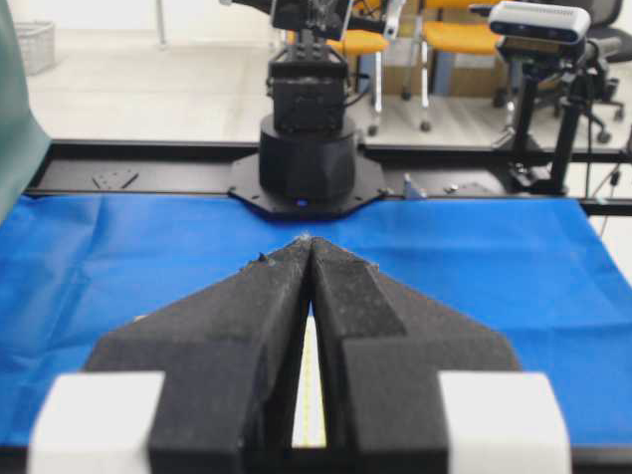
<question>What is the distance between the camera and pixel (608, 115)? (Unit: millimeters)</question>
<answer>3260 mm</answer>
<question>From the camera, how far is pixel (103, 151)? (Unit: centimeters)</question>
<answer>93.4 cm</answer>
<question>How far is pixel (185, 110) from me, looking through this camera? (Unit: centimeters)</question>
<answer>354.3 cm</answer>
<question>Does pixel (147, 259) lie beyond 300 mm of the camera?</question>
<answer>Yes</answer>
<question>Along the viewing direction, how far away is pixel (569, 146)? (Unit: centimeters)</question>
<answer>81.6 cm</answer>
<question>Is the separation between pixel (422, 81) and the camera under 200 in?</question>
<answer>Yes</answer>
